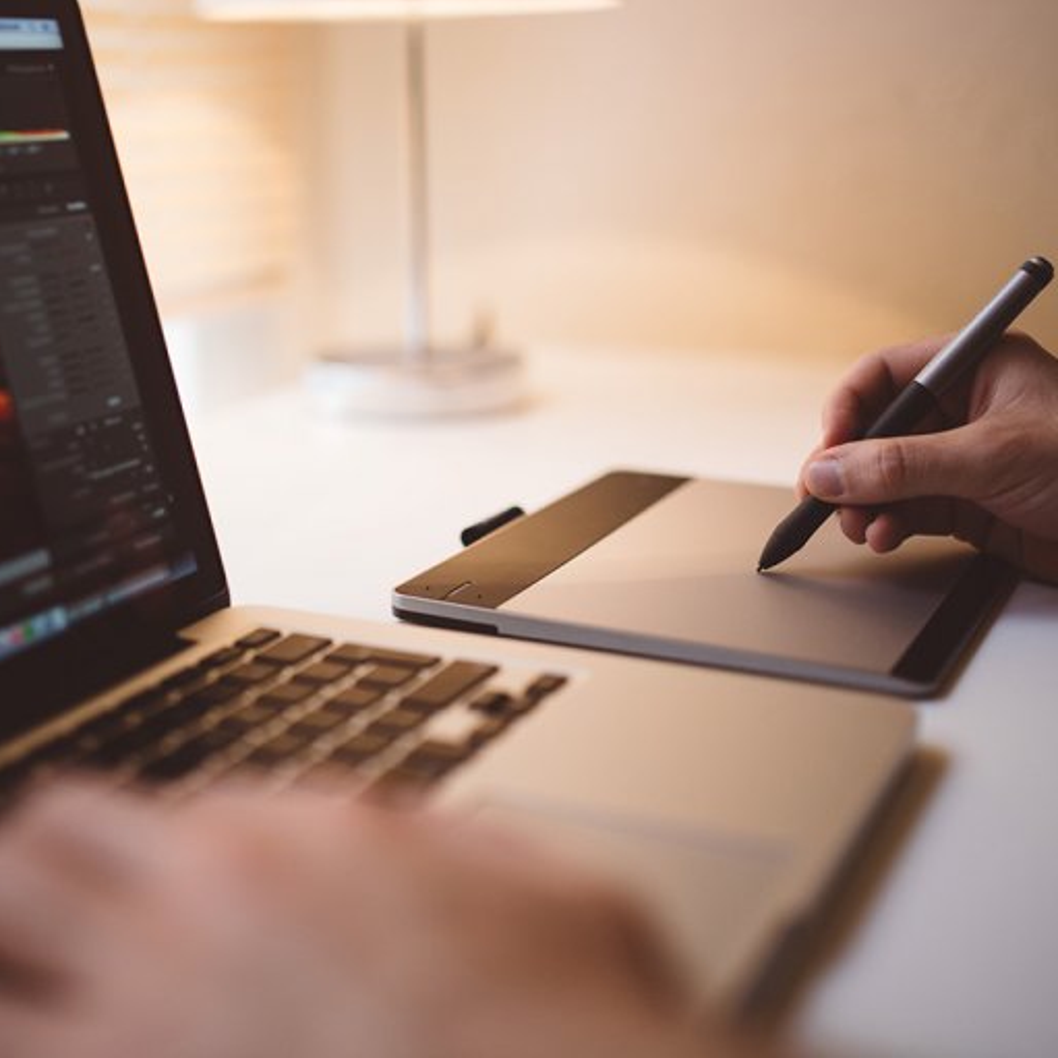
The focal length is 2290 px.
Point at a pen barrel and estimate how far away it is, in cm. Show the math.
Location: (986, 326)
Edge pixels: (926, 388), (1048, 263)
Apparent span = sqrt((1048 - 926)^2 + (388 - 263)^2) = 175 px
True span: about 7.5 cm
Distance from the camera = focal length * true span / apparent span = 2290 * 7.5 / 175 = 98.1 cm
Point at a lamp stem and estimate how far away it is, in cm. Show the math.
Location: (415, 193)
Edge pixels: (415, 15), (419, 355)
Apparent span = sqrt((419 - 415)^2 + (355 - 15)^2) = 340 px
True span: about 21.3 cm
Distance from the camera = focal length * true span / apparent span = 2290 * 21.3 / 340 = 143.5 cm
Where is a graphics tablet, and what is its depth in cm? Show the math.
Location: (711, 584)
Edge pixels: (406, 584), (990, 609)
Apparent span = sqrt((990 - 406)^2 + (609 - 584)^2) = 585 px
True span: about 24.3 cm
Distance from the camera = focal length * true span / apparent span = 2290 * 24.3 / 585 = 95.1 cm
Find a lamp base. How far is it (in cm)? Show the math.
Location: (417, 381)
Edge pixels: (307, 384), (524, 379)
Apparent span = sqrt((524 - 307)^2 + (384 - 379)^2) = 217 px
True span: about 12.9 cm
Distance from the camera = focal length * true span / apparent span = 2290 * 12.9 / 217 = 136.1 cm
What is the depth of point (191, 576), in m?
0.897
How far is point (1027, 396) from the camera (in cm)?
99.1
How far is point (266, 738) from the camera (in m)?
0.783
